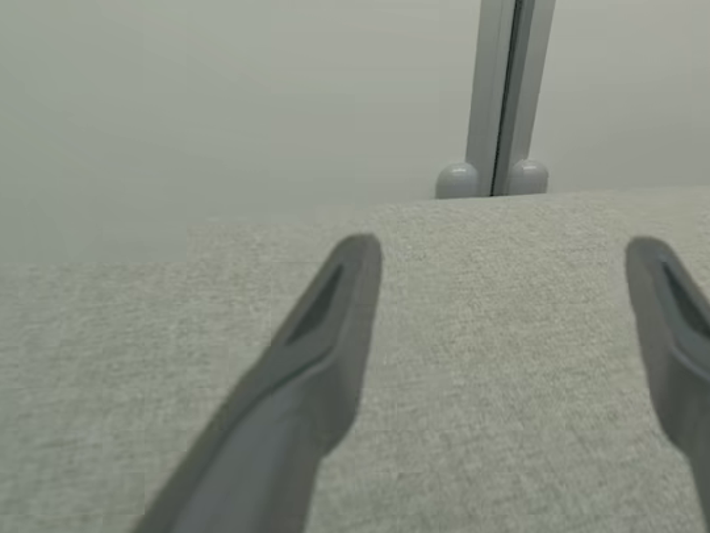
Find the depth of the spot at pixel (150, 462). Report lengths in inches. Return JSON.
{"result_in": 6.9}
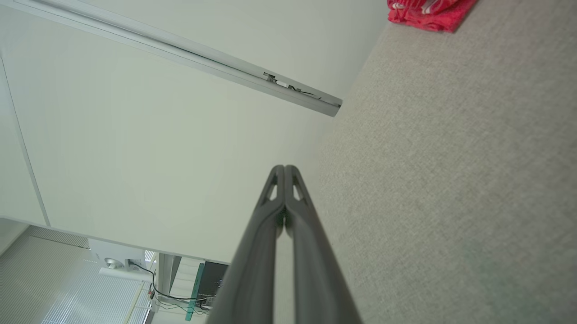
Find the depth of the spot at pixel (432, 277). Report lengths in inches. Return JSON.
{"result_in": 5.9}
